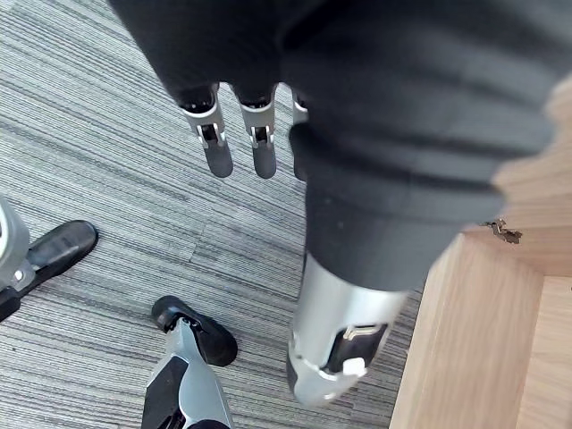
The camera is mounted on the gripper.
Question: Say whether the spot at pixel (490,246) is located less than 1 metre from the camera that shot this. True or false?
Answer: True

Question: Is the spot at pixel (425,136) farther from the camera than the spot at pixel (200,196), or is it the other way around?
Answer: The spot at pixel (200,196)

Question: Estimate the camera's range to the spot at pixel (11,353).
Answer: About 0.443 metres

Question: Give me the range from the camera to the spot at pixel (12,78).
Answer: About 0.478 metres

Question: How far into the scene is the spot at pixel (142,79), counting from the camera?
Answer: About 0.553 metres

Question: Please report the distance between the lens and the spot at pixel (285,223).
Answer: About 0.629 metres

